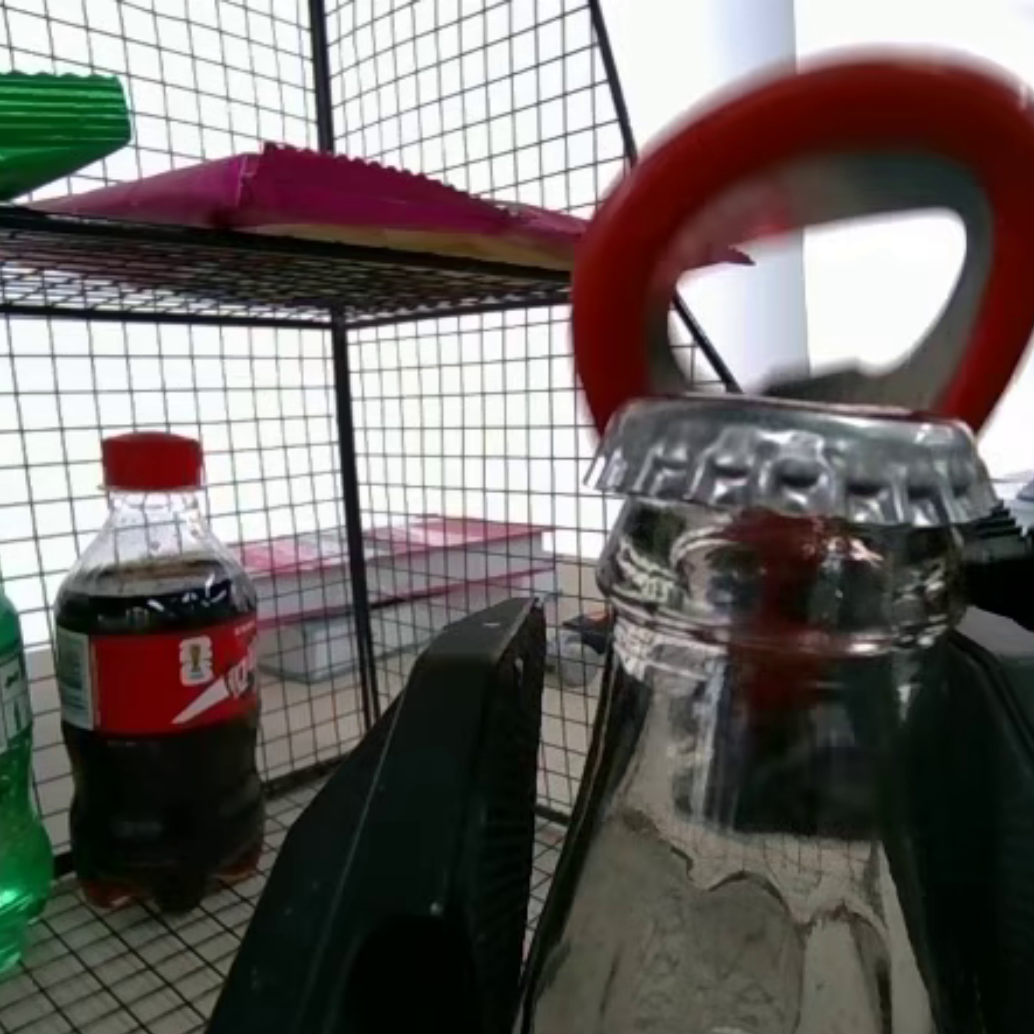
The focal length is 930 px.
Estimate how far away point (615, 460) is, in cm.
7.5
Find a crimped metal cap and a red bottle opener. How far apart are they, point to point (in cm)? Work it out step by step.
Crimped metal cap: pixel (706, 449), depth ~ 7.1 cm
Red bottle opener: pixel (881, 134), depth ~ 6.4 cm
Gap across the image ~ 2.4 cm
Depth gap = 7.1 - 6.4 = 0.7 cm
Total distance = sqrt(gap across the image**2 + depth gap**2) = sqrt(2.4**2 + 0.7**2) = 2.5 cm
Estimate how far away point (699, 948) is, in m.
0.08
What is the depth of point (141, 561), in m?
0.30
